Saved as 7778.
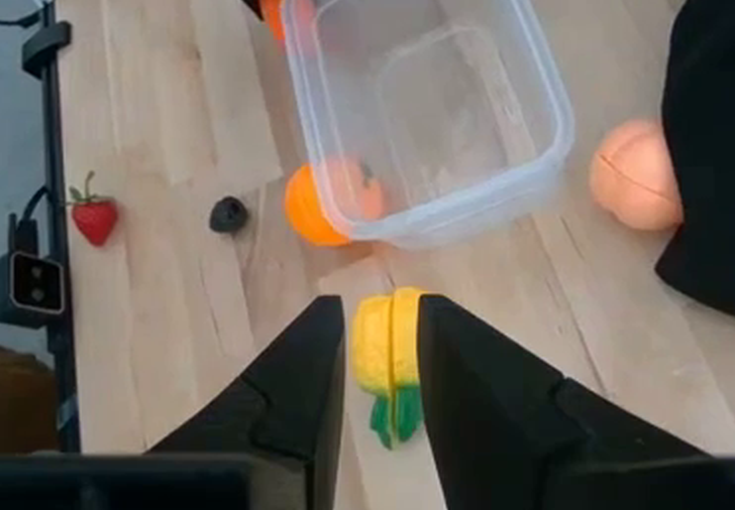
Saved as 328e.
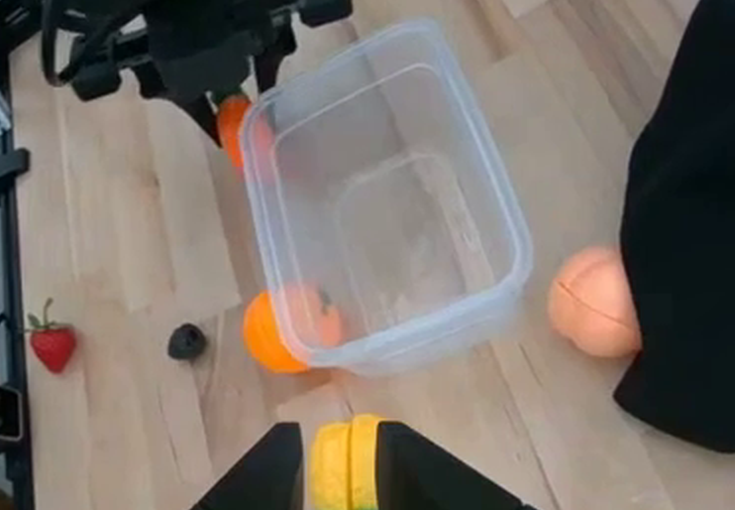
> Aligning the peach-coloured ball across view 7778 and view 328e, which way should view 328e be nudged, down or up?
Up.
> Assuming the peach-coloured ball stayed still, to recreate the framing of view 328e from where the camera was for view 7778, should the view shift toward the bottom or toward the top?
Toward the top.
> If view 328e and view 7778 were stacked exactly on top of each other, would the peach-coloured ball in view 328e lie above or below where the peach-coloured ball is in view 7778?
Below.
